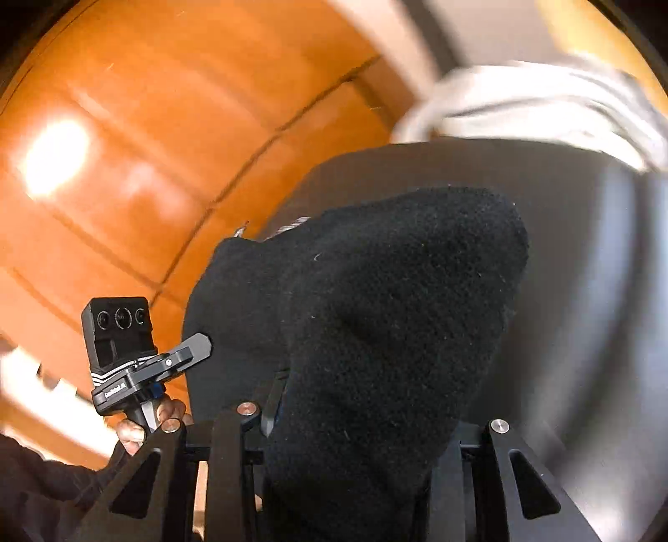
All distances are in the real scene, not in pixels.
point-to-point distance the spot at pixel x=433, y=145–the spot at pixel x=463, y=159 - 11.2 centimetres
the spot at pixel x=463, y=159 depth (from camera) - 34.5 centimetres
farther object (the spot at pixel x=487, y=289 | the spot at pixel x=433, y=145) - the spot at pixel x=433, y=145
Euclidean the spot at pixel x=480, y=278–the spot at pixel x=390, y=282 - 2.8 centimetres
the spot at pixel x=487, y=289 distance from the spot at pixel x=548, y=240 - 21.9 centimetres
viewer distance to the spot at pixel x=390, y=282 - 7.6 centimetres
